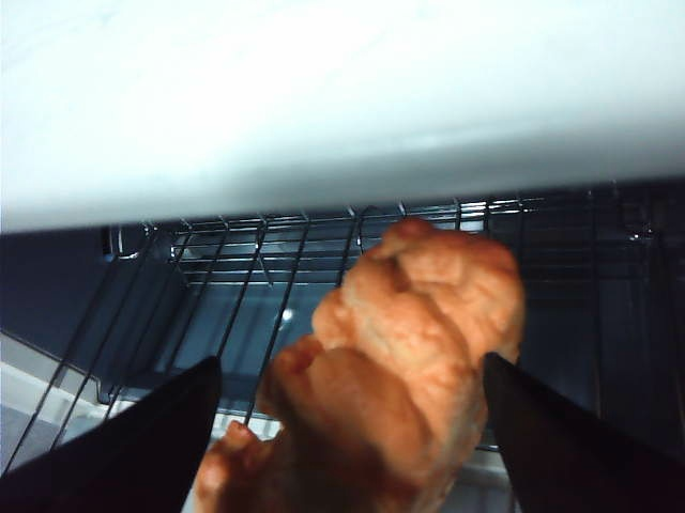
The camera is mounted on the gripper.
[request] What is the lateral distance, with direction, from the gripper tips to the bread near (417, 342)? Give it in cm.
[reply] Right by 1.4cm.
